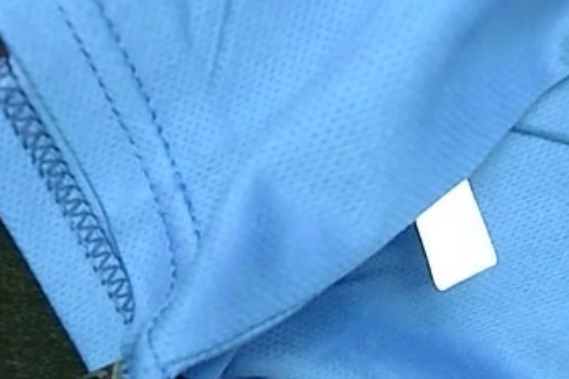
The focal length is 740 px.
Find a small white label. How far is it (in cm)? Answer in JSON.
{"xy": [455, 235], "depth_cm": 15.3}
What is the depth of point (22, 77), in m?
0.136
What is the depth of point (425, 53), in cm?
13.2
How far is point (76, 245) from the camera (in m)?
0.145
